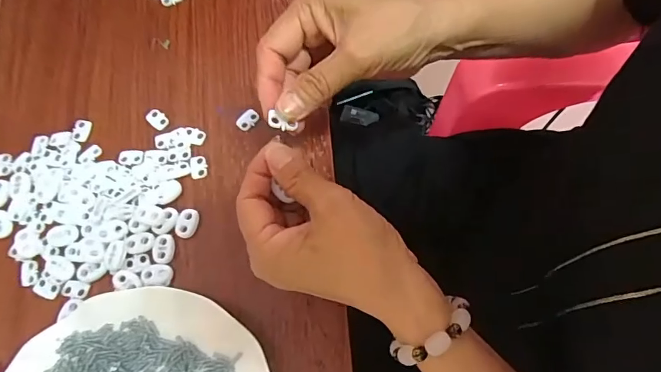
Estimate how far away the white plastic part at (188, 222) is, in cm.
33.5
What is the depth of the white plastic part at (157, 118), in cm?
35.9
